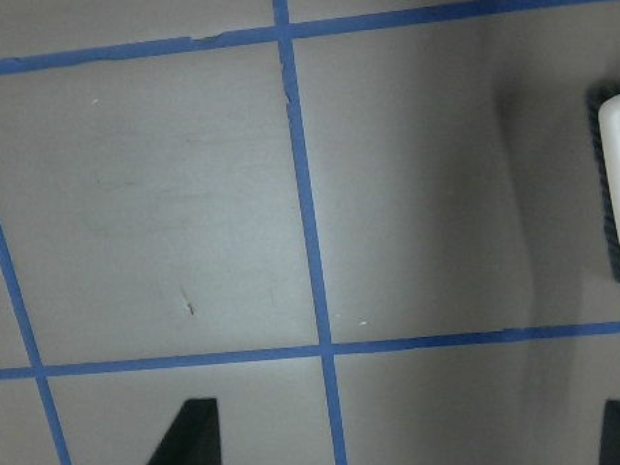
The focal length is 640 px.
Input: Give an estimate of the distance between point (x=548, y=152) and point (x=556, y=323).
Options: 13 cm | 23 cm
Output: 13 cm
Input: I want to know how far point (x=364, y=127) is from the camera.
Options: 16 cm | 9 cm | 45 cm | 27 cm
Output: 45 cm
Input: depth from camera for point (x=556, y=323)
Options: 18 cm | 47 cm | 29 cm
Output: 47 cm
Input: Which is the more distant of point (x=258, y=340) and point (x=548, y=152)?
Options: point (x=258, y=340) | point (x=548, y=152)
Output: point (x=258, y=340)
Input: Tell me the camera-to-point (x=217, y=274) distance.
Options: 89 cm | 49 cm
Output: 49 cm
